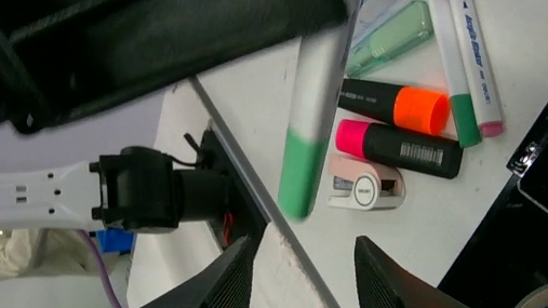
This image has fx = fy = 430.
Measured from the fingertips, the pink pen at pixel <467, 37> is 17 cm away.
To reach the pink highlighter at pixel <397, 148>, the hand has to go right.
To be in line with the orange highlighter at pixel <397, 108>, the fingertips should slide 6 cm to the right.
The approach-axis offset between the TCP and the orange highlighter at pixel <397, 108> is 14 cm.
